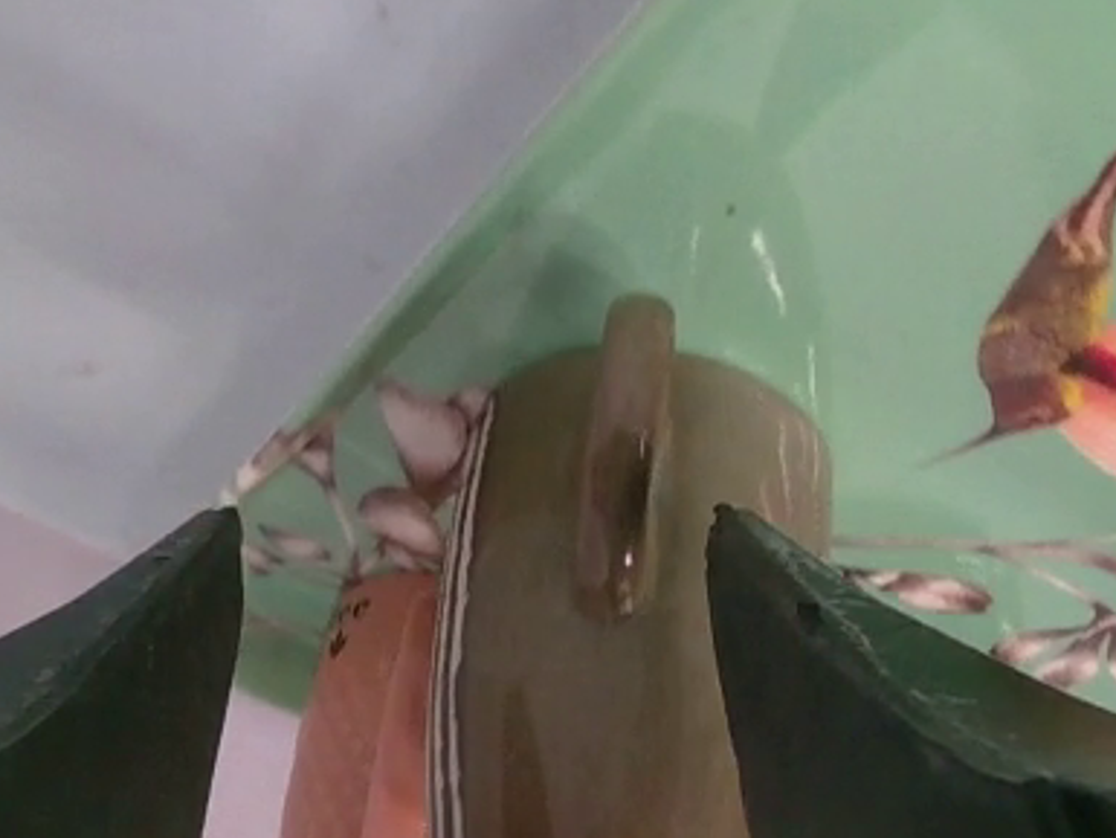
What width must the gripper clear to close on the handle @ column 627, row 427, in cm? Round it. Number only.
1
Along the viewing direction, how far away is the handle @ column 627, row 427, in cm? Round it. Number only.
16
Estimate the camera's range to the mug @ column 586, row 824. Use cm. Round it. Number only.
15
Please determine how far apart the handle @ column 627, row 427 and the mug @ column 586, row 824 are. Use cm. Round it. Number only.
5
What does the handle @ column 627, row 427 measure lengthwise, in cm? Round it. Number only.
5
